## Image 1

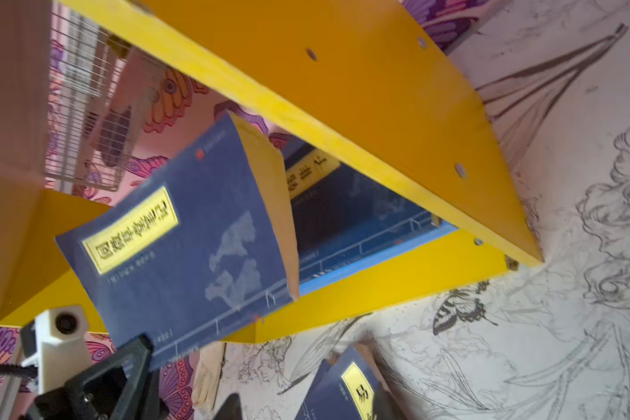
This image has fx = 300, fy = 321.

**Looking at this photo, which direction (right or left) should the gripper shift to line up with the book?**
Left.

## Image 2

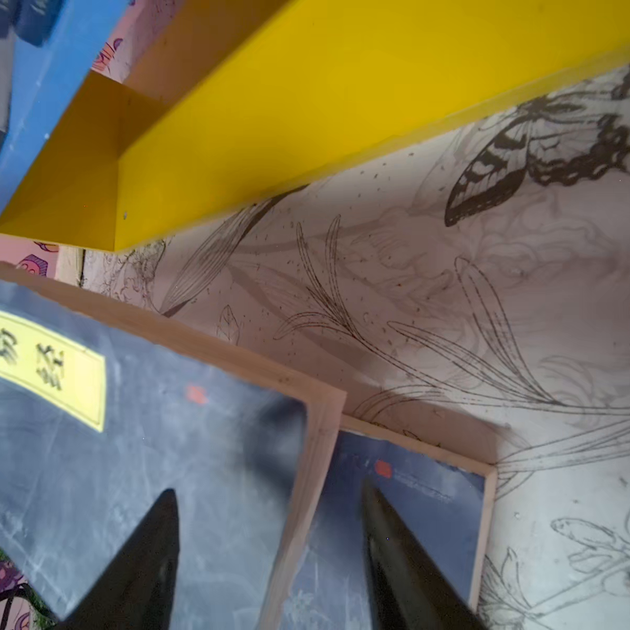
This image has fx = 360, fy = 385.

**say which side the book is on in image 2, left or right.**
Left.

